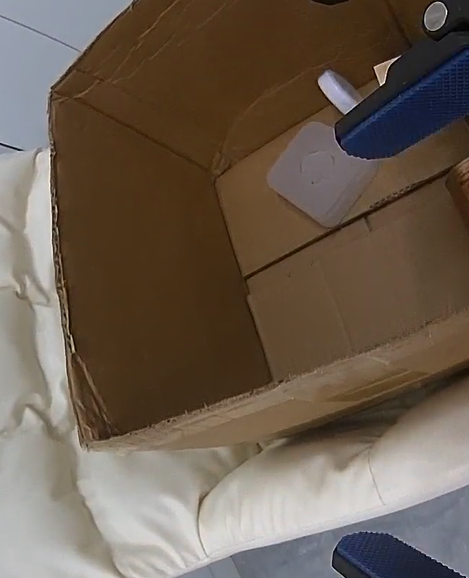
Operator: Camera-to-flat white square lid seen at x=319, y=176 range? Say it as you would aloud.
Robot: thirty-eight centimetres
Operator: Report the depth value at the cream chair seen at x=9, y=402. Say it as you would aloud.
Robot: thirty-seven centimetres
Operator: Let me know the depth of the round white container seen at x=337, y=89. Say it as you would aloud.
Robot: thirty-seven centimetres
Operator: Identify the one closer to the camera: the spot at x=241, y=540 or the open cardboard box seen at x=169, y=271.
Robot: the spot at x=241, y=540
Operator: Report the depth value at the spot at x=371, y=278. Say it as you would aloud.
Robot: thirty-six centimetres
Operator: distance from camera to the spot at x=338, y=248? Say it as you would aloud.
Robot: thirty-eight centimetres
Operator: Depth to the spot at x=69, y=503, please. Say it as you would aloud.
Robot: thirty-one centimetres
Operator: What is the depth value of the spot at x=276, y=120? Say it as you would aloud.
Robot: forty-four centimetres
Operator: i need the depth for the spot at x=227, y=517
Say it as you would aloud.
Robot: thirty centimetres
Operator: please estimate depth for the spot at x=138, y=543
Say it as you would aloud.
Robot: thirty centimetres
